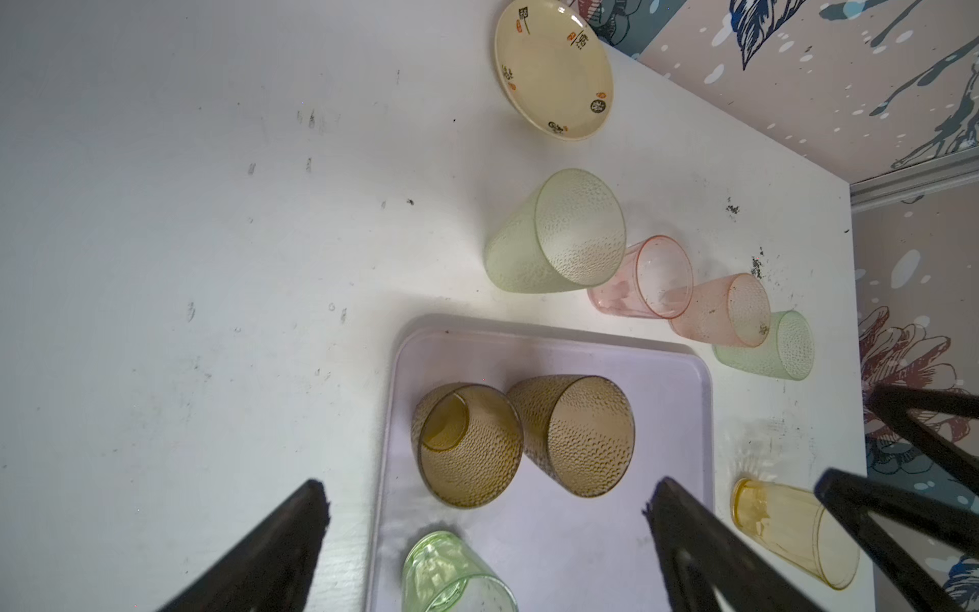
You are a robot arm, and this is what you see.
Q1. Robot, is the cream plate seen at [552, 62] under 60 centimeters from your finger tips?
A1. Yes.

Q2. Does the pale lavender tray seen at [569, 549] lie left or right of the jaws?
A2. Looks like right.

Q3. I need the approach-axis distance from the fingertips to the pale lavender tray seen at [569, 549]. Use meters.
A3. 0.132 meters along the approach axis.

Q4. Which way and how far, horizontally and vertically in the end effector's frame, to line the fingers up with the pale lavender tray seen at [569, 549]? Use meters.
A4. It's 0.080 meters right and 0.265 meters down.

